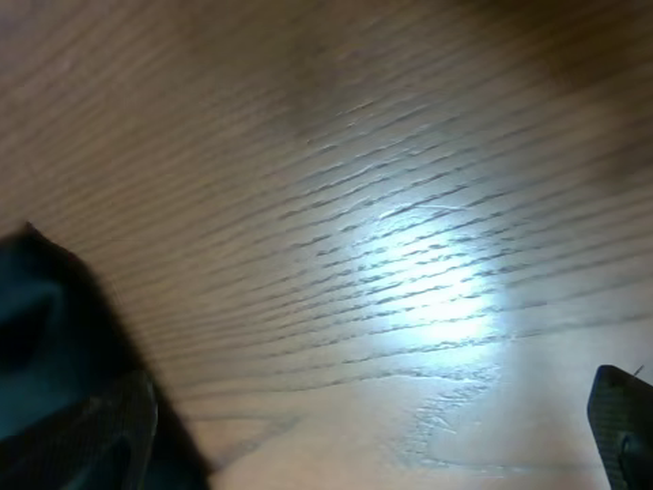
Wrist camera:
[request] How far is the navy garment at 36,351 laterally from where the fingertips are? I need it in m. Return JSON. Positive means right.
[reply] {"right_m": -0.148}
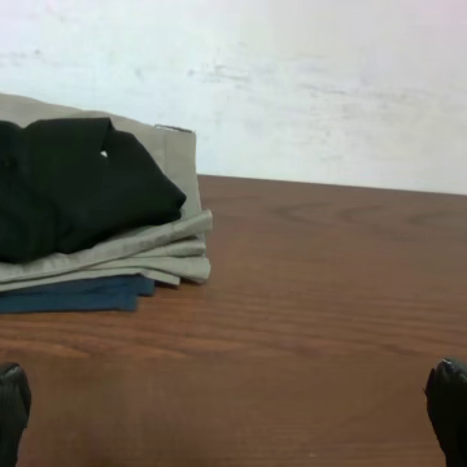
[request] How far is the navy garment at 104,292 laterally from where the fingertips are? I need it in m. Return JSON. Count right as positive.
[reply] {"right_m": -0.105}
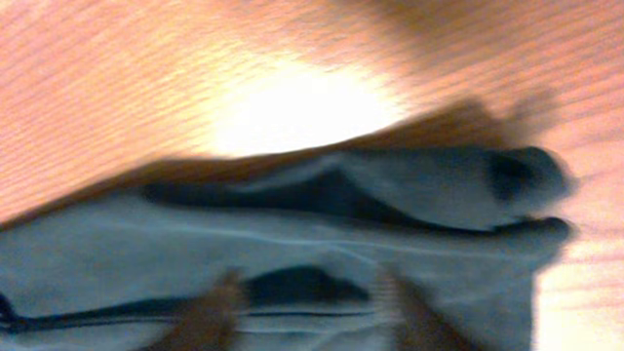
[request] How far is the navy garment at 425,211 laterally from where the fingertips are? I need it in m. Return JSON. Use signs: + is right.
[reply] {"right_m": 0.057}
